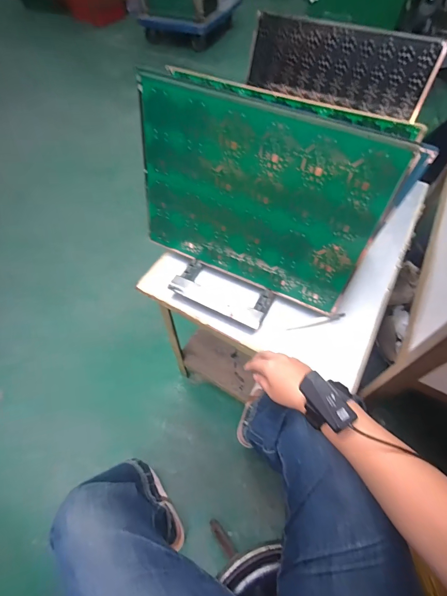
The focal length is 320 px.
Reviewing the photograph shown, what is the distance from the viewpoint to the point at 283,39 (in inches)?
28.01

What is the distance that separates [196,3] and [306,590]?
2.950 m

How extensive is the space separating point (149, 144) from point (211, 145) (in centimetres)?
12.6

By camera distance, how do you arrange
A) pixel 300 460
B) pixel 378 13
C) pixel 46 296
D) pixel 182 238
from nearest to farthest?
1. pixel 300 460
2. pixel 182 238
3. pixel 46 296
4. pixel 378 13

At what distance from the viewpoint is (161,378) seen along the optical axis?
1.038m

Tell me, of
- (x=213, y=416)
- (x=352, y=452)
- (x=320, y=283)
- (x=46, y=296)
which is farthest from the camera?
(x=46, y=296)

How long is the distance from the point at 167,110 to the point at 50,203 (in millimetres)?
1167

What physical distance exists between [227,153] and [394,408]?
2.938 feet

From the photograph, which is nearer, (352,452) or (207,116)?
(352,452)

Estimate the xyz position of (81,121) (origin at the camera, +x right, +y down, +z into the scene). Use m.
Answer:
(-0.834, -1.036, 1.854)

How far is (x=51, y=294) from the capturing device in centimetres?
119.1

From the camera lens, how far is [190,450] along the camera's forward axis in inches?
36.91

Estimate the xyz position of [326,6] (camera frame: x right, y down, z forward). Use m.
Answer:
(0.569, -1.601, 1.752)

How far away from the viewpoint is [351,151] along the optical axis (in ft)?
1.391

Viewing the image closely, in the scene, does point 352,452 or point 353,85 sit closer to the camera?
point 352,452

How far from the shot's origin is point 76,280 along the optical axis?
1269 mm

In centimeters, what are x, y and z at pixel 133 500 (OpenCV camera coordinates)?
(-15.0, 33.7, 53.2)

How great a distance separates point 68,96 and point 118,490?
2.365 metres

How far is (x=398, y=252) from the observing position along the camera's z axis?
28.16 inches

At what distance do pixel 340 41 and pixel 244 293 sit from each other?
575mm

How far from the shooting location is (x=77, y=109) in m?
1.936

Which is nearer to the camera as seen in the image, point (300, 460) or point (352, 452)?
point (352, 452)

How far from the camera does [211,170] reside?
0.540 meters
